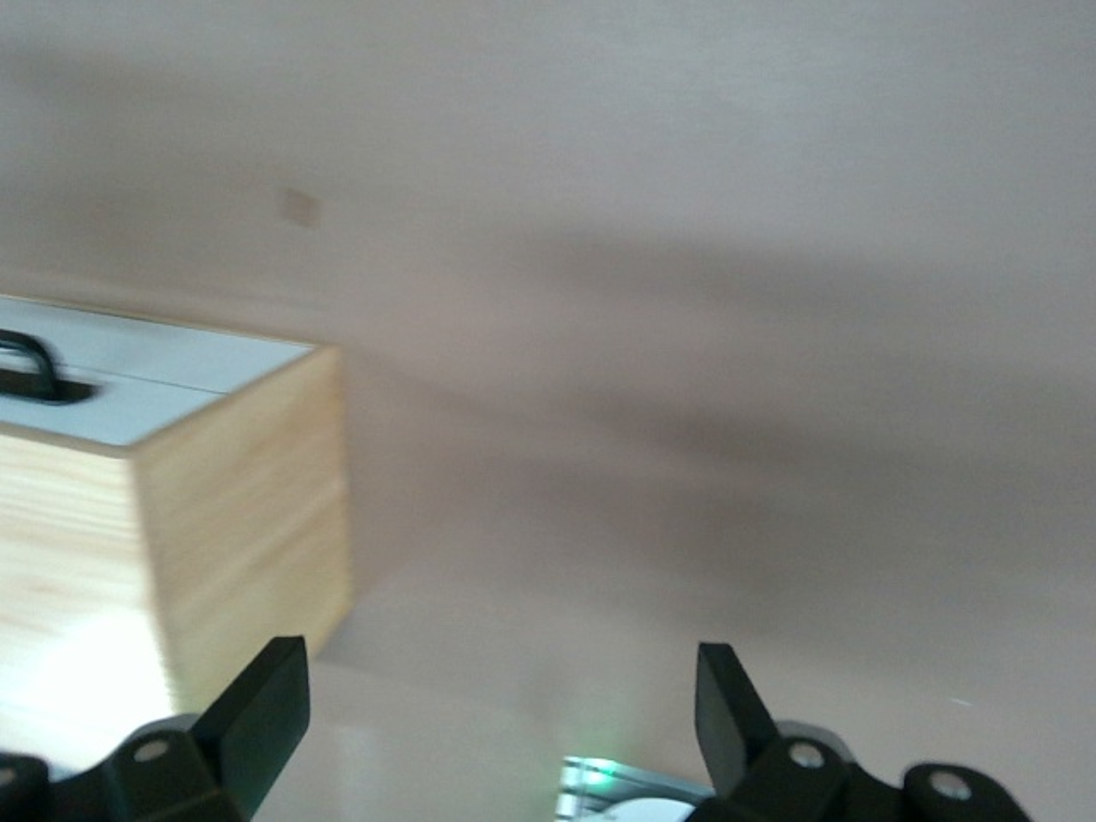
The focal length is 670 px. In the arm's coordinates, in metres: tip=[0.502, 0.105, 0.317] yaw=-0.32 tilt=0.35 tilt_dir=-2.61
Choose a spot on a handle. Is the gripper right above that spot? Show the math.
Handle: pixel (43, 381)
Spot straight below the gripper: (639, 333)
Offset right in the picture ~ -0.328 m
Offset up in the picture ~ -0.003 m
Picture right, in the arm's axes = (cos(yaw), sin(yaw)) = (cos(-0.32), sin(-0.32)) = (0.949, -0.315)
Picture up, in the arm's axes = (-sin(yaw), cos(yaw)) = (0.315, 0.949)
Move = offset right * picture right + offset up * picture up = -0.328 * (0.949, -0.315) + (-0.003) * (0.315, 0.949) = (-0.312, 0.100) m
Goal = tip + move = (0.502, 0.105) + (-0.312, 0.100) = (0.190, 0.205) m
Length of the move = sqrt((-0.312)**2 + 0.100**2) = 0.328 m
Lined up (within 0.02 m)? 0.328 >= 0.02, so no
